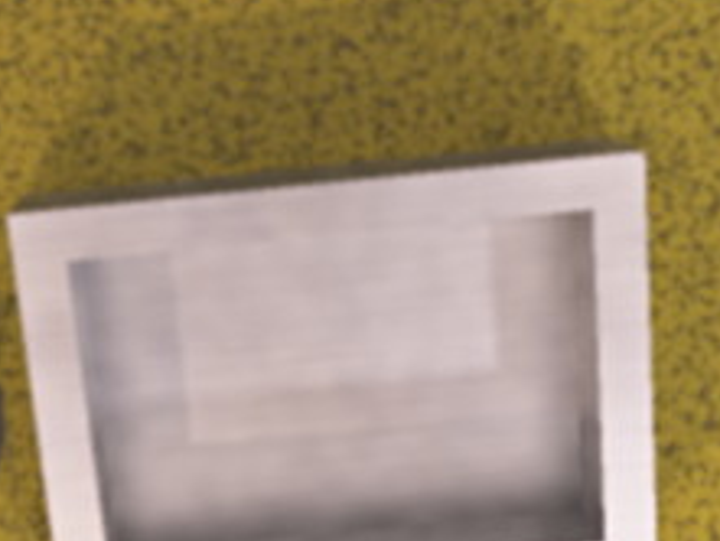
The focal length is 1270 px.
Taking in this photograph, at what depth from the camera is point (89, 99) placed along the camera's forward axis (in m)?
0.19

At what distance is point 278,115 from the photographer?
0.640 ft

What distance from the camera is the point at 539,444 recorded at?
209 mm

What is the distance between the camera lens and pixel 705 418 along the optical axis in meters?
0.21

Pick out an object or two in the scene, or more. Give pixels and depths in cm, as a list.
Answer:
- tray [343, 386]: 20.3 cm

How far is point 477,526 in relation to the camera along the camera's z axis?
0.21 metres

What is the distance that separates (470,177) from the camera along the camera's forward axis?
0.603 ft

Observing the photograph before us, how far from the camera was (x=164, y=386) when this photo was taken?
0.20m

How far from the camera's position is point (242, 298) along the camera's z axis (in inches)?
7.80
